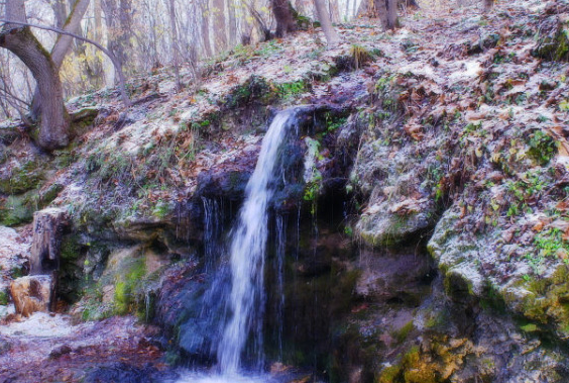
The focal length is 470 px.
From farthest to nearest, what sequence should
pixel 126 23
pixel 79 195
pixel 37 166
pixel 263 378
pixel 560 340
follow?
pixel 126 23 → pixel 37 166 → pixel 79 195 → pixel 263 378 → pixel 560 340

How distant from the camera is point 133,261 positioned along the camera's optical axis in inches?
308

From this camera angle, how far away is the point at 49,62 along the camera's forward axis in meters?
10.1

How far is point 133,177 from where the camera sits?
8.36 metres

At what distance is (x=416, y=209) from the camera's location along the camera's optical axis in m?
4.75

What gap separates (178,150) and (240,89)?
1653 millimetres

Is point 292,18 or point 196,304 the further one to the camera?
point 292,18

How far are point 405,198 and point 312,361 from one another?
84.5 inches

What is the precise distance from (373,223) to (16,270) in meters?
6.88

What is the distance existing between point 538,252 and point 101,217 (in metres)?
6.83

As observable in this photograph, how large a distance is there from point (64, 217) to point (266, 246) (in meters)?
4.45

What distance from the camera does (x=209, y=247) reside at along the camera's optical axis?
276 inches

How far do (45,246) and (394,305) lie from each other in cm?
639

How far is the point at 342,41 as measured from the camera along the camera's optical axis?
33.4 ft

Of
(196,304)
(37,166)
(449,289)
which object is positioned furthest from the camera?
(37,166)

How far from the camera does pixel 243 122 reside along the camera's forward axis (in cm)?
871

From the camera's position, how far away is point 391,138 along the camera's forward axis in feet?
18.8

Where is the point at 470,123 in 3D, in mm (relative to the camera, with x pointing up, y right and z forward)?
(681, 1881, 4880)

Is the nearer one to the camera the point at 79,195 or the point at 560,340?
the point at 560,340

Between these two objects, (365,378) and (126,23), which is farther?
(126,23)

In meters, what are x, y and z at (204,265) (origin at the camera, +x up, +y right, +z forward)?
(-1.11, -1.21, 7.05)

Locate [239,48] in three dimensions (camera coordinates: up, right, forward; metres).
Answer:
(3.69, -1.17, 12.27)

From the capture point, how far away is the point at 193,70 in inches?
418
